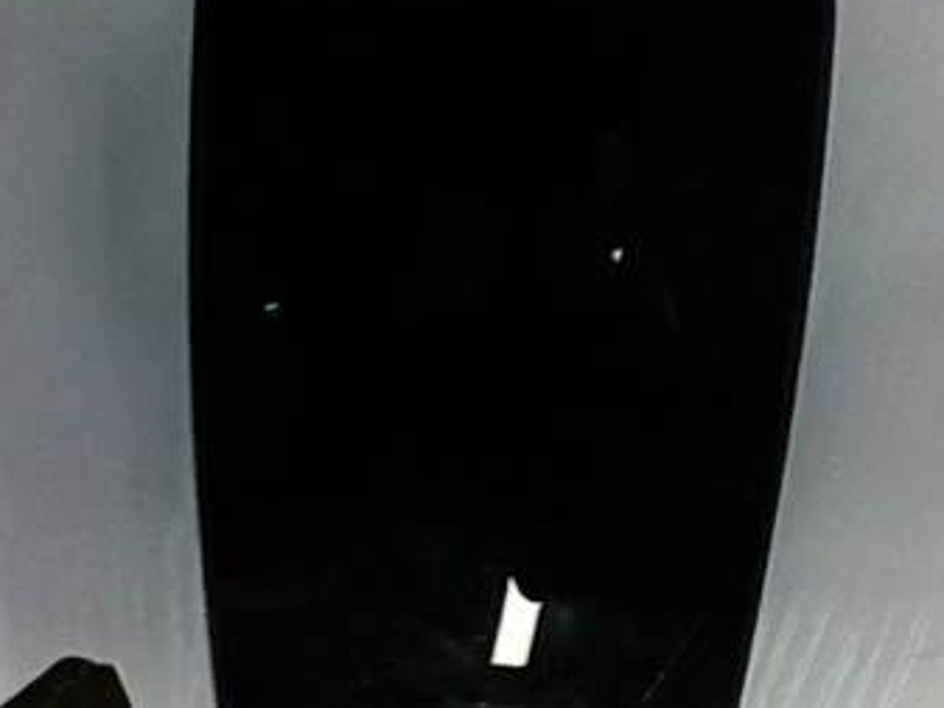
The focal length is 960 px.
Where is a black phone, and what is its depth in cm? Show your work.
Position in the image: (511, 107)
Endpoints: (194, 375), (790, 401)
Size in the image = √((790 − 194)² + (401 − 375)²) = 597 px
Real size ≈ 7.2 cm
Depth = focal length × real size / size in the image = 960 × 7.2 / 597 = 11.6 cm
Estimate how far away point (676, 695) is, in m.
0.119
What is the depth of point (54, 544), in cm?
11.8
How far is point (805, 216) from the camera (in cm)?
10.9
